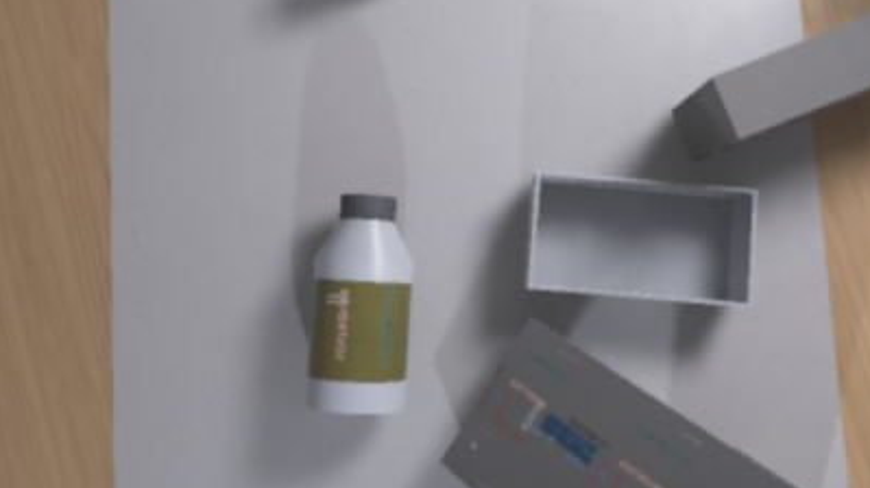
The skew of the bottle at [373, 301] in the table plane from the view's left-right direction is 87°.
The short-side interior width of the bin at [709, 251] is 5.7 cm.
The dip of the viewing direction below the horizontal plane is 87°.
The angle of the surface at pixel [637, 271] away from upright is 90°.
